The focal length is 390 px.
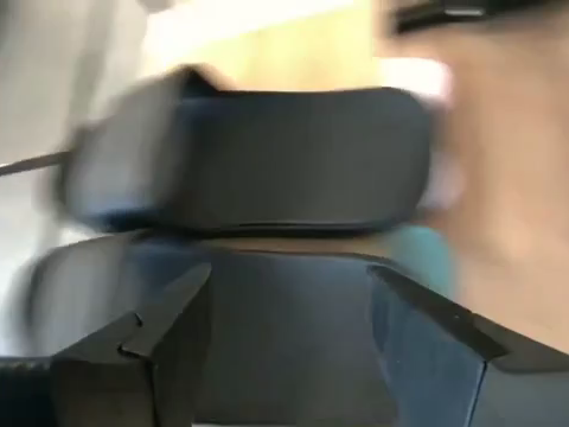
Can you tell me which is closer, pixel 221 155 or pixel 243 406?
pixel 243 406

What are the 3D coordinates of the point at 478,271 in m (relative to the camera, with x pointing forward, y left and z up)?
(0.324, -0.159, -0.047)

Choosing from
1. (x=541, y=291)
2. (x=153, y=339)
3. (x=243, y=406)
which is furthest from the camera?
(x=541, y=291)

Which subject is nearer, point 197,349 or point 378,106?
point 197,349

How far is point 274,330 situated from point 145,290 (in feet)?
0.244

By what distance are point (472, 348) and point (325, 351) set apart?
0.462 feet

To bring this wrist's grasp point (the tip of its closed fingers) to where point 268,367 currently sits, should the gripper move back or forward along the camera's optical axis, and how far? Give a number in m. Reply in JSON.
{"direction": "forward", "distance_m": 0.086}

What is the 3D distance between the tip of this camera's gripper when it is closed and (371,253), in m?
0.111

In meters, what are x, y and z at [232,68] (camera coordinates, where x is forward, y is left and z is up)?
(0.305, 0.042, 0.116)

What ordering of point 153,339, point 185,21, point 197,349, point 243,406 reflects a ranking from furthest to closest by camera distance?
point 185,21 > point 243,406 > point 197,349 > point 153,339

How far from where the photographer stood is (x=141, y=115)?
23.9cm

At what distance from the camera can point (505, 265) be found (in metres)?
0.319

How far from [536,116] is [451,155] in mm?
76

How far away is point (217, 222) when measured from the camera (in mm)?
220

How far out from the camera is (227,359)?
197 millimetres

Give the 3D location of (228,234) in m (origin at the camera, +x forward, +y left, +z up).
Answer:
(0.219, 0.033, -0.012)

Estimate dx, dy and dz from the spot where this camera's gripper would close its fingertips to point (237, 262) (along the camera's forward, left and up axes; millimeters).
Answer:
(98, 29, -7)

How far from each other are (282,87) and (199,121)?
74mm

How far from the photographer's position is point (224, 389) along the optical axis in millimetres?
193

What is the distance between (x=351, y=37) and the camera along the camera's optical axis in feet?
0.895

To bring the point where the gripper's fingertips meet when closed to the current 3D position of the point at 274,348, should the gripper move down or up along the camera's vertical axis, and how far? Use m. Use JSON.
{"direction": "down", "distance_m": 0.049}

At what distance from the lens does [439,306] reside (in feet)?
0.263

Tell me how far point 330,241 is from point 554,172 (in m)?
0.235

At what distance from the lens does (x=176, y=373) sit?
0.070 m

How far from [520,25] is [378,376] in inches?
14.59

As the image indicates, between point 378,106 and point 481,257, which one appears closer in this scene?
point 378,106

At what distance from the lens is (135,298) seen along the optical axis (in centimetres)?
20.6
